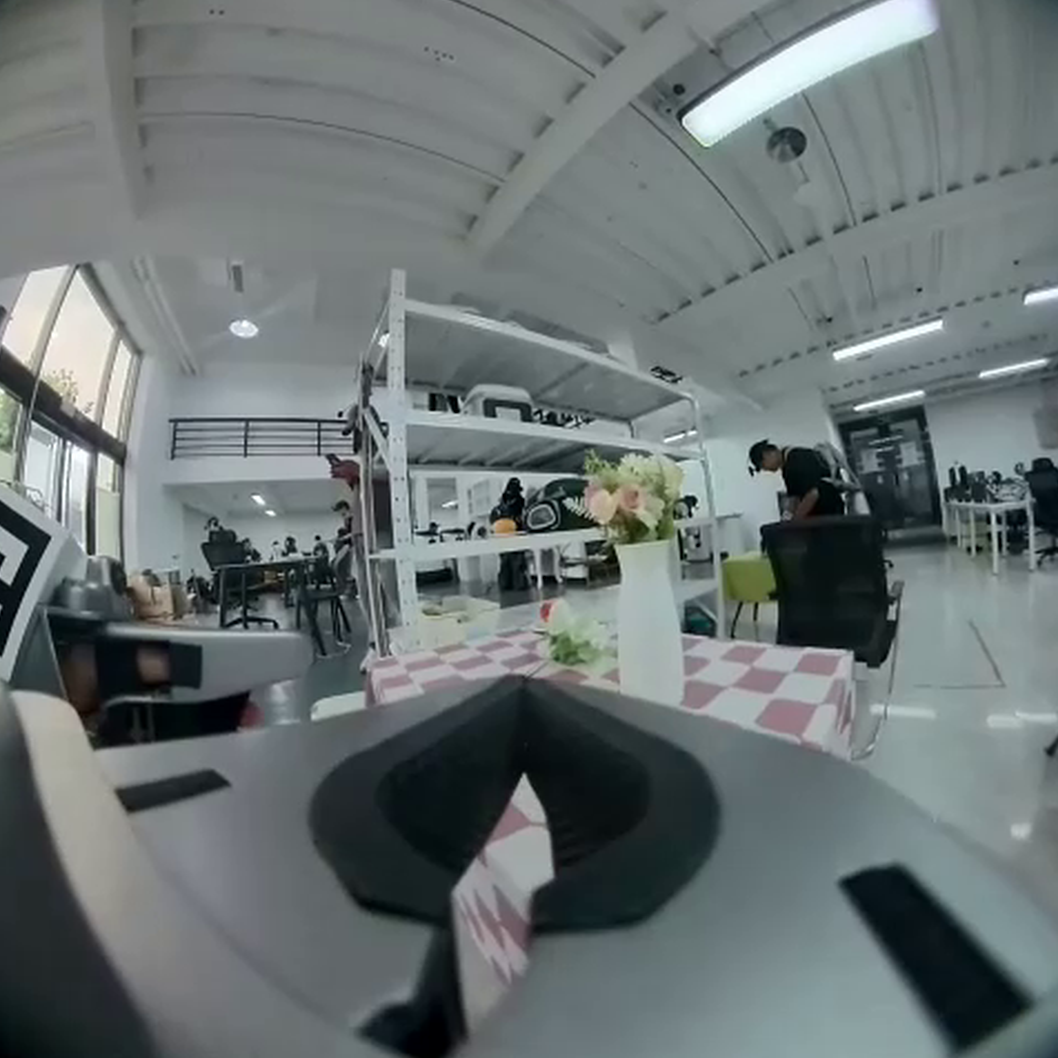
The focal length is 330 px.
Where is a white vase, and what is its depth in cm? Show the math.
Position in the image: (650, 641)
Opposite edges: (618, 623), (676, 621)
Apparent size = sqrt((676 - 618)**2 + (623 - 621)**2) = 58 px
Actual size ~ 8.0 cm
Distance = focal length * actual size / apparent size = 330 * 8.0 / 58 = 45.5 cm
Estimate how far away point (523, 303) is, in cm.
245.1
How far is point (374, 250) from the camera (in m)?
1.505
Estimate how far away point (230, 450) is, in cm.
478.1
